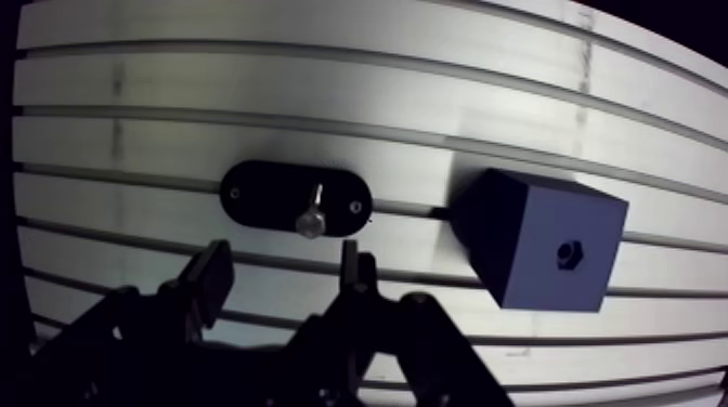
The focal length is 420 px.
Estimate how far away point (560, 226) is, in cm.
21.8
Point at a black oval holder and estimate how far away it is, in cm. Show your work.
Position in the image: (261, 195)
Endpoints: (219, 192), (371, 208)
Span in the image = √((371 - 219)² + (208 - 192)²) = 153 px
True span ≈ 10.4 cm
Depth = focal length · true span / span in the image = 420 · 10.4 / 153 = 28.5 cm
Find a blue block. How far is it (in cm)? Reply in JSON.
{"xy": [521, 233], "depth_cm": 21.8}
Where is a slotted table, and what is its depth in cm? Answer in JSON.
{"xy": [324, 102], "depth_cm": 26.8}
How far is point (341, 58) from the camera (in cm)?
26.7
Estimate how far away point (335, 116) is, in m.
0.27
